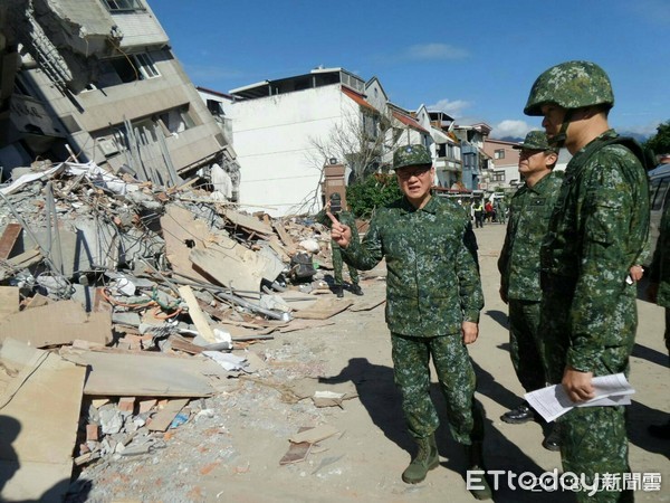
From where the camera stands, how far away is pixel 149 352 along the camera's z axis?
5344 millimetres

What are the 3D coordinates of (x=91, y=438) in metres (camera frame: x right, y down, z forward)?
(-1.98, 1.52, 3.86)

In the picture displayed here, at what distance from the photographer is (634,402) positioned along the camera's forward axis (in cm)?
419

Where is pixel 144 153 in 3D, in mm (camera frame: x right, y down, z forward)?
(-7040, -3613, 17625)

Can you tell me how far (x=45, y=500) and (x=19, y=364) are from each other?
1.29 metres

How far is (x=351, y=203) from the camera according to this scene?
27438 mm

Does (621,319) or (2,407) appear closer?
(621,319)

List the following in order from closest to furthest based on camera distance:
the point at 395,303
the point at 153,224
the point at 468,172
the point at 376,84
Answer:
the point at 395,303
the point at 153,224
the point at 376,84
the point at 468,172

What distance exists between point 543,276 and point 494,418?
2.16 metres

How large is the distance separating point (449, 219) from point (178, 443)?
9.40ft

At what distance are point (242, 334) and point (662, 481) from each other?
16.5ft

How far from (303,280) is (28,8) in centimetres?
842

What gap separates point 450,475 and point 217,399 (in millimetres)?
2423

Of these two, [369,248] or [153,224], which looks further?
[153,224]

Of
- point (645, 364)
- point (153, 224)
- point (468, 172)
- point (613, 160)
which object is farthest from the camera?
point (468, 172)

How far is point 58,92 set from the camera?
16.2m

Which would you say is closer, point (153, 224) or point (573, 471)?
point (573, 471)

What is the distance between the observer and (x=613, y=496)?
1984 mm

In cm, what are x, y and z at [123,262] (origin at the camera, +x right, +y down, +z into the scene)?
(-358, 18, 805)

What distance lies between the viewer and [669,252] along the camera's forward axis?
3.40 metres

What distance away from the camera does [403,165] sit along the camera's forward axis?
10.1ft

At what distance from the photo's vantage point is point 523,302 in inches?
145

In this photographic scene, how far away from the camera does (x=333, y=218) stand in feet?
10.2
